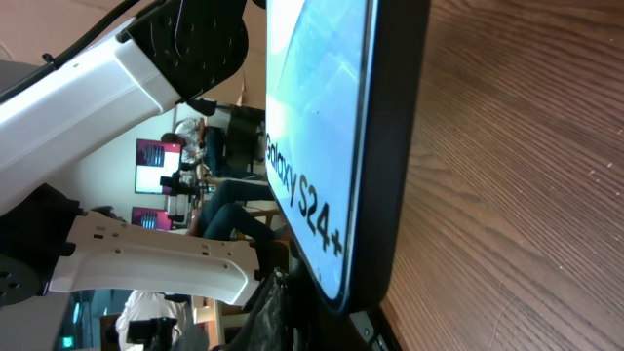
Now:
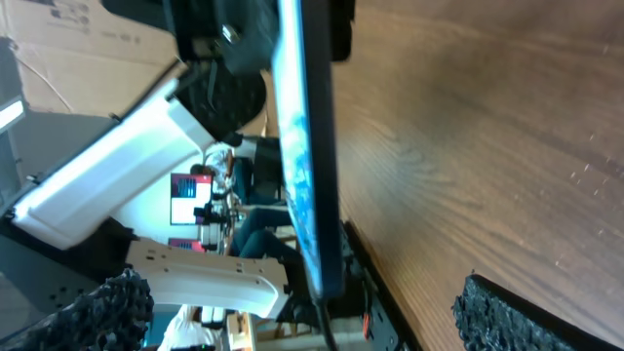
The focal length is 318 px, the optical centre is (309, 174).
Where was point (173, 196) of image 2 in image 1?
[138, 163]
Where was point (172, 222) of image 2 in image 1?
[136, 190]
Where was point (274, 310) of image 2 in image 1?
[242, 297]
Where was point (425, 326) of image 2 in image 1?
[403, 319]
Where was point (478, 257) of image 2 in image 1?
[469, 253]
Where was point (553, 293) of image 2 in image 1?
[552, 299]
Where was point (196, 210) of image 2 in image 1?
[163, 179]
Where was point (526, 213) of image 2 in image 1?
[530, 209]
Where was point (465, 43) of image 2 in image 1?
[476, 14]
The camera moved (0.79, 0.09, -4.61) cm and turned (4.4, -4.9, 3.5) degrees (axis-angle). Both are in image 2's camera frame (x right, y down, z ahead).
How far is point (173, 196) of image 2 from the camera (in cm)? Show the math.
In image 1: (138, 163)
Lens distortion: small
Without the rotation = (138, 163) rotated by (-4.4, 4.9, -3.5) degrees = (172, 197)
Disparity in x = 172 − 173 = -1 px, too small to triangulate
Estimated depth ≈ 348.0 cm
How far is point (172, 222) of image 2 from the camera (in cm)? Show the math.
In image 1: (136, 190)
Lens distortion: small
Without the rotation = (136, 190) rotated by (-4.4, 4.9, -3.5) degrees = (171, 223)
Disparity in x = 171 − 172 = -1 px, too small to triangulate
Estimated depth ≈ 361.2 cm
